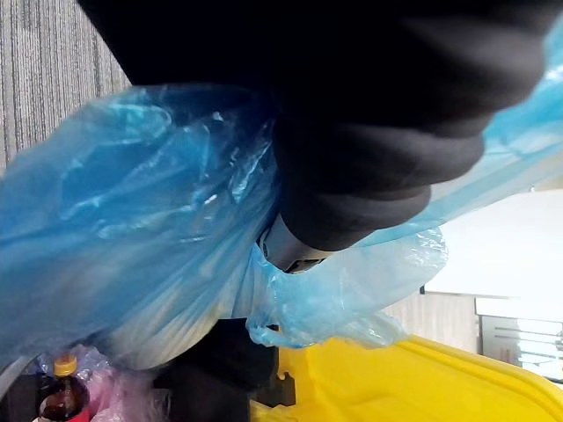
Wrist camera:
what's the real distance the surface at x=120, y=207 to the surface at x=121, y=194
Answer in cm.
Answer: 0.4 cm
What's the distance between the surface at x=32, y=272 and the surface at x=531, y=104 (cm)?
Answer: 17.5 cm
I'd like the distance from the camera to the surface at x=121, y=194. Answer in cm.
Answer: 9.0 cm
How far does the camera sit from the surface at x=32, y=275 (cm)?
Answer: 9.5 cm
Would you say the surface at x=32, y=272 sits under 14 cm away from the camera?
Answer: yes
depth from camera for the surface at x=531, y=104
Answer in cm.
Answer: 8.3 cm
